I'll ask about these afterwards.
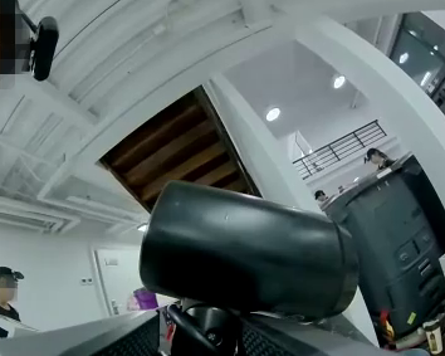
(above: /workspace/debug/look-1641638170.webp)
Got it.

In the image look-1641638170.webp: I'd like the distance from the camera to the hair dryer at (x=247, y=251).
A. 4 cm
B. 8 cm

B

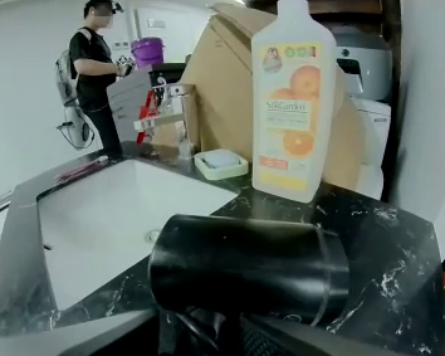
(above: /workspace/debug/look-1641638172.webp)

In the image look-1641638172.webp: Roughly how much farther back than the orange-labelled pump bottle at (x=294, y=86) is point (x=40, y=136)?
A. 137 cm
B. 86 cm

A

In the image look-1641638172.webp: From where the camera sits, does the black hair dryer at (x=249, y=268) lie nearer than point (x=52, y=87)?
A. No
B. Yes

B

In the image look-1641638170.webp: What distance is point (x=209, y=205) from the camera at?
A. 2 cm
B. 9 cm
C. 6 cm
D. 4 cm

B

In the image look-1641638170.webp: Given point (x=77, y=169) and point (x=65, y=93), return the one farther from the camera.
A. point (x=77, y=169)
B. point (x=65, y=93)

A

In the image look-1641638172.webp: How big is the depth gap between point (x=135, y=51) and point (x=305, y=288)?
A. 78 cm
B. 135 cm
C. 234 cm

A

